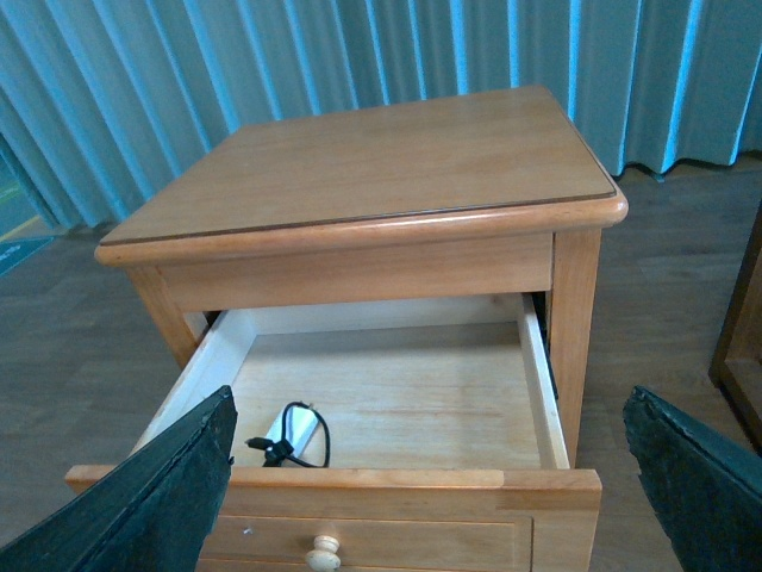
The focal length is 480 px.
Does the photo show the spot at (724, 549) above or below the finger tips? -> below
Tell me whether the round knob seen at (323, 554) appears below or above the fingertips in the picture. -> below
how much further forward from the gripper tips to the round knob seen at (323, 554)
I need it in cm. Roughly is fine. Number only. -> 11
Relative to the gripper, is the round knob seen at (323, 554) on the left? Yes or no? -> yes
